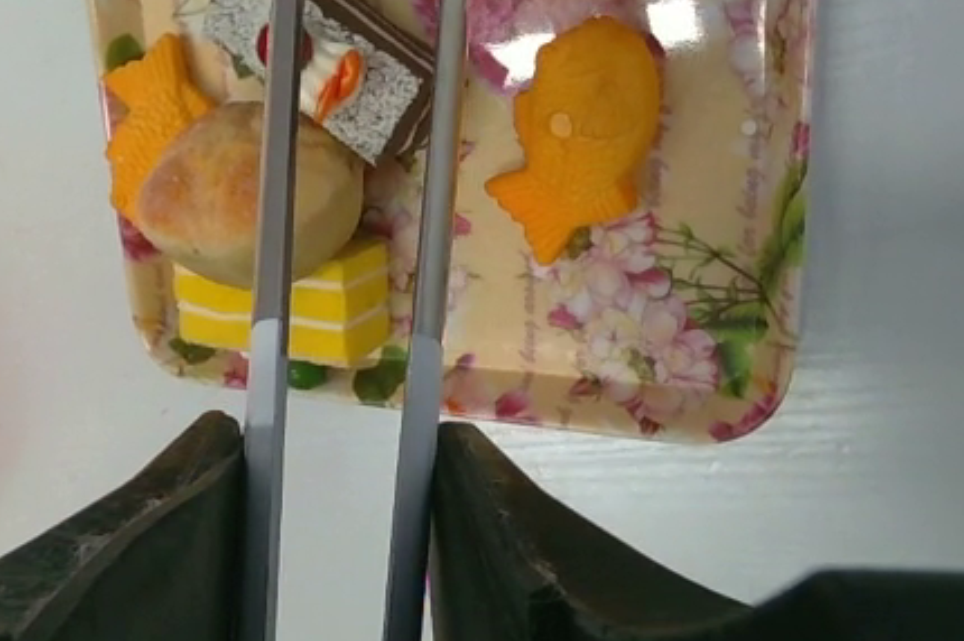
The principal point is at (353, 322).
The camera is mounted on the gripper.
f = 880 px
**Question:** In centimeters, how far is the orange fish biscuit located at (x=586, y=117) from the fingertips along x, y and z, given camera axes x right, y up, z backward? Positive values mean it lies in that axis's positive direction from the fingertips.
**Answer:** 5.9, 6.8, -6.2

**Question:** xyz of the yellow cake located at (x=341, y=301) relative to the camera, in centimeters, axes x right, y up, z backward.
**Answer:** -0.3, 0.6, -25.1

